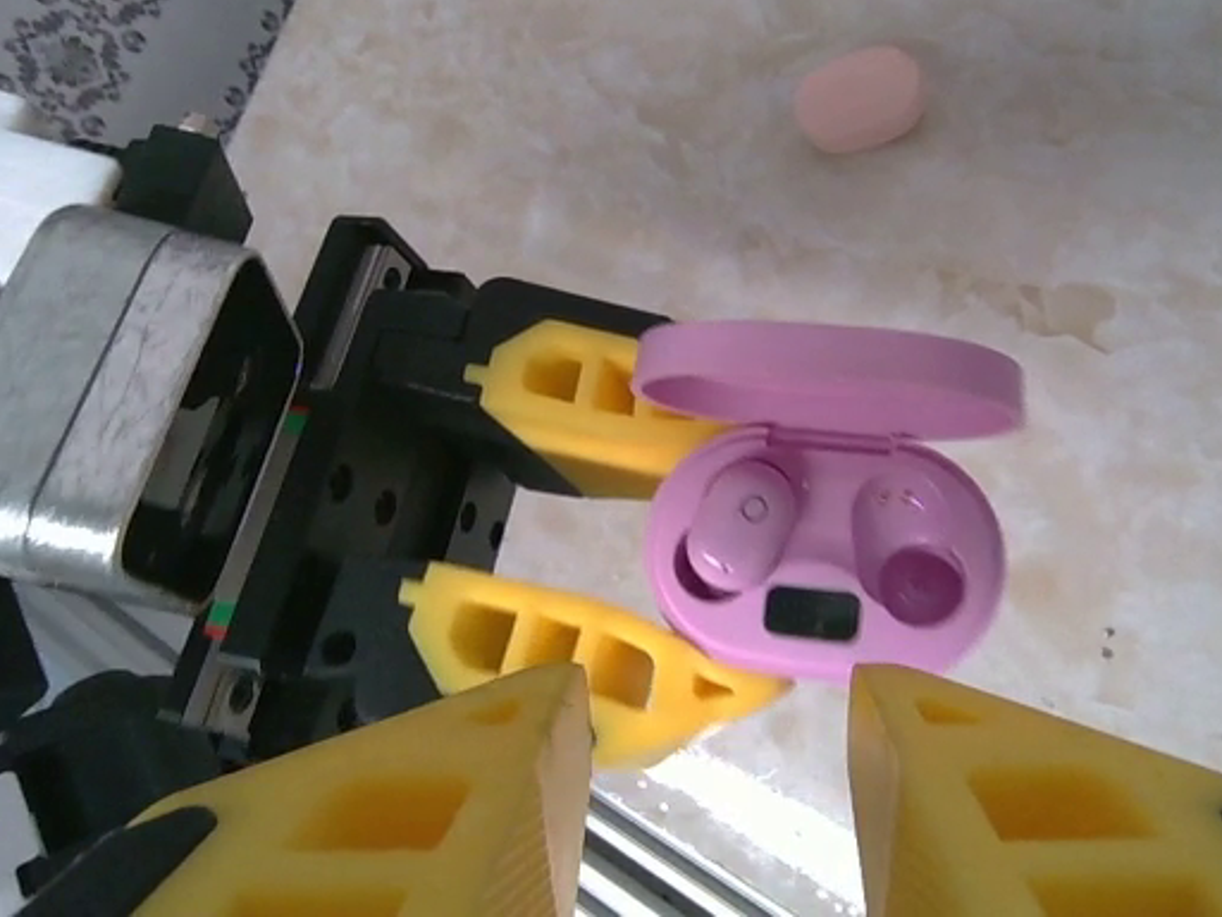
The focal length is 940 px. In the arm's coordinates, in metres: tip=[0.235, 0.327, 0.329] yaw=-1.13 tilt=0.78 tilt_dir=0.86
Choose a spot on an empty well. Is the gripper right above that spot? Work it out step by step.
Empty well: pixel (920, 581)
Where the gripper would land: (1008, 616)
Error right in the image ≈ 0.009 m (measured in the arm's xy plane; from this camera angle, the point appears left of the landing spot)
Error up in the image ≈ 0.012 m
Image right, in the arm's axes = (cos(yaw), sin(yaw)) = (cos(-1.13), sin(-1.13)) = (0.427, -0.904)
Image up, in the arm's axes = (-sin(yaw), cos(yaw)) = (0.904, 0.427)
Move = error right × image right + error up × image up = 0.009 × (0.427, -0.904) + 0.012 × (0.904, 0.427) = (0.015, -0.003) m
Goal = tip + move = (0.235, 0.327) + (0.015, -0.003) = (0.250, 0.324) m
Distance to move = √(0.015² + (-0.003)²) = 0.015 m
Lined up (within 0.02 m)? 0.015 < 0.02, so yes
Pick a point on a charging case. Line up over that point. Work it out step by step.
Charging case: pixel (822, 380)
Where the gripper would land: (1008, 616)
Error right in the image ≈ 0.002 m
Error up in the image ≈ 0.040 m
Image right, in the arm's axes = (cos(yaw), sin(yaw)) = (cos(-1.13), sin(-1.13)) = (0.427, -0.904)
Image up, in the arm's axes = (-sin(yaw), cos(yaw)) = (0.904, 0.427)
Move = error right × image right + error up × image up = 0.002 × (0.427, -0.904) + 0.040 × (0.904, 0.427) = (0.037, 0.015) m
Goal = tip + move = (0.235, 0.327) + (0.037, 0.015) = (0.272, 0.342) m
Distance to move = √(0.037² + 0.015²) = 0.040 m
Already lined up (within 0.02 m)? 0.040 ≥ 0.02, so no
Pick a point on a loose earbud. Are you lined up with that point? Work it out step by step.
Loose earbud: pixel (860, 101)
Where the gripper would land: (1008, 616)
Error right in the image ≈ -0.044 m
Error up in the image ≈ 0.224 m
Image right, in the arm's axes = (cos(yaw), sin(yaw)) = (cos(-1.13), sin(-1.13)) = (0.427, -0.904)
Image up, in the arm's axes = (-sin(yaw), cos(yaw)) = (0.904, 0.427)
Move = error right × image right + error up × image up = -0.044 × (0.427, -0.904) + 0.224 × (0.904, 0.427) = (0.184, 0.135) m
Goal = tip + move = (0.235, 0.327) + (0.184, 0.135) = (0.419, 0.462) m
Distance to move = √(0.184² + 0.135²) = 0.228 m
Lined up (within 0.02 m)? 0.228 ≥ 0.02, so no
